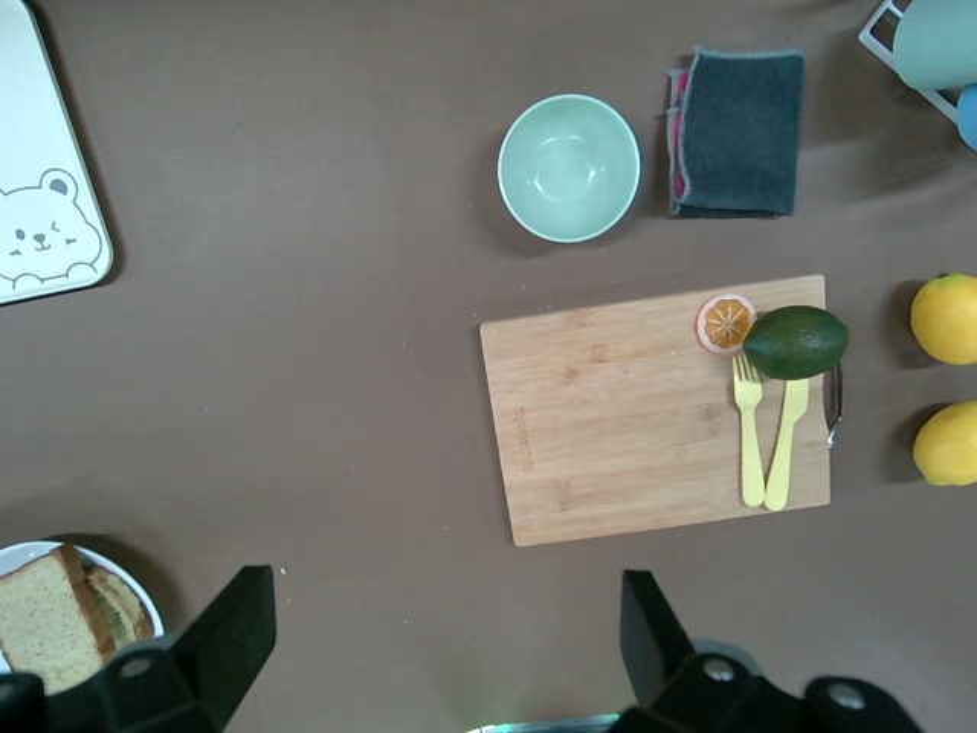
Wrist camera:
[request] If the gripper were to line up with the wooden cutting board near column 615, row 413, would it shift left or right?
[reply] right
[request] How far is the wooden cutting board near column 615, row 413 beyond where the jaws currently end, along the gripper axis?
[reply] Estimated 418 mm.
